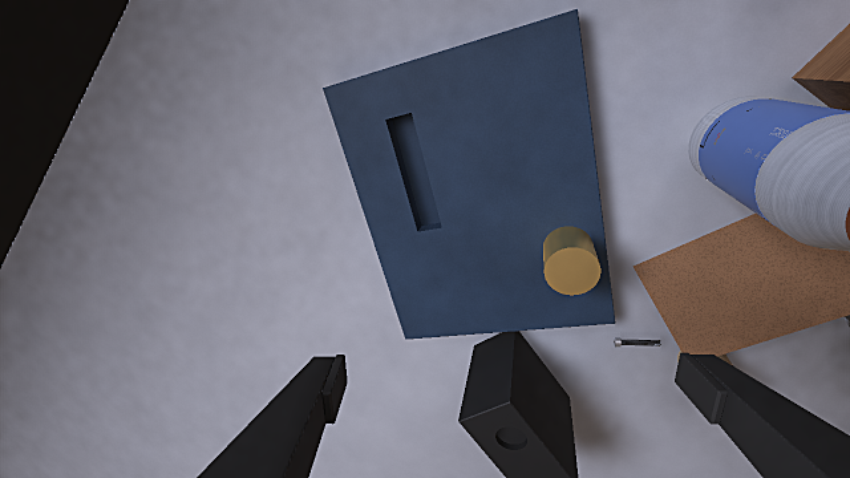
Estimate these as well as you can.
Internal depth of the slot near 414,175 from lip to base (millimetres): 11 millimetres
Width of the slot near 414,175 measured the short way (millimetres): 16 millimetres
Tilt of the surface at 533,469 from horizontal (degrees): 0 degrees
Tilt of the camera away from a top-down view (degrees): 27 degrees
